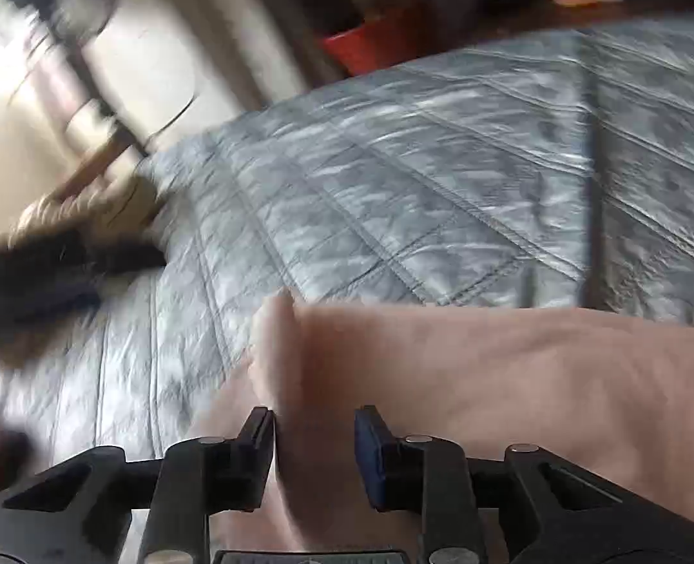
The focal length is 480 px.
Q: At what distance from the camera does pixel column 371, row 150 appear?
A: 36 centimeters
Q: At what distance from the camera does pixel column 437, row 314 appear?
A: 20 centimeters
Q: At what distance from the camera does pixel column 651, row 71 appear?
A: 26 centimeters
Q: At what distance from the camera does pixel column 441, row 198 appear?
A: 27 centimeters
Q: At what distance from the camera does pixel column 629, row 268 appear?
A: 17 centimeters
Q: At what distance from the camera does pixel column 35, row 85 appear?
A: 138 centimeters
